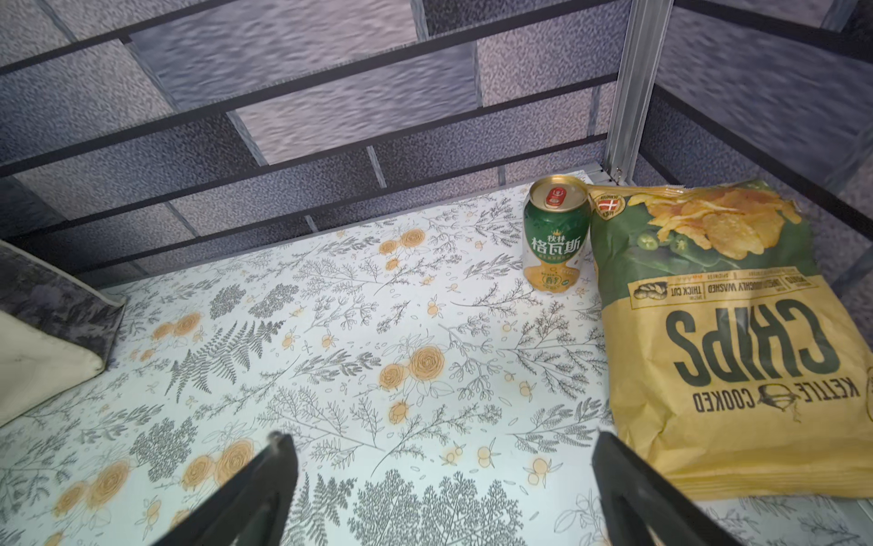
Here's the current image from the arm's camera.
real length of the green can seen at 557,241 = 119 millimetres
direct distance the green can seen at 557,241–the chips bag seen at 732,331 = 146 millimetres
